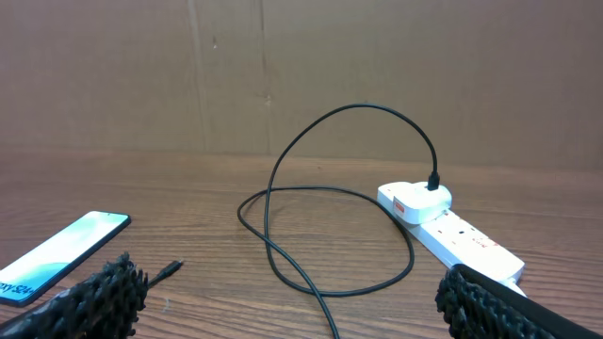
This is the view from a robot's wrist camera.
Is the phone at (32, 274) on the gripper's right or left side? Left
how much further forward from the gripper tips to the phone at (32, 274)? About 19.1 cm
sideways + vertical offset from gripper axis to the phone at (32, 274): Left by 30.6 cm; down by 18.4 cm
